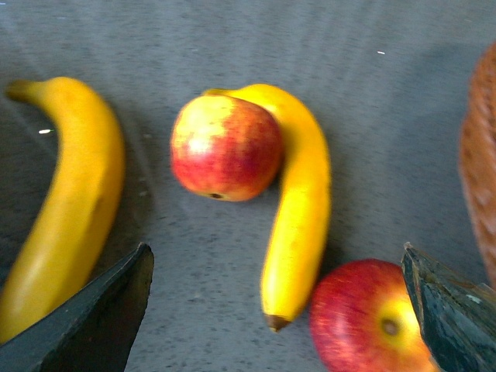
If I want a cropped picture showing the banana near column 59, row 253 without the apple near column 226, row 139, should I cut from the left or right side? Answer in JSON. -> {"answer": "right"}
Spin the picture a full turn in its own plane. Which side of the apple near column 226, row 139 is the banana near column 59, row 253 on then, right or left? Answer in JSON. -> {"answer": "left"}
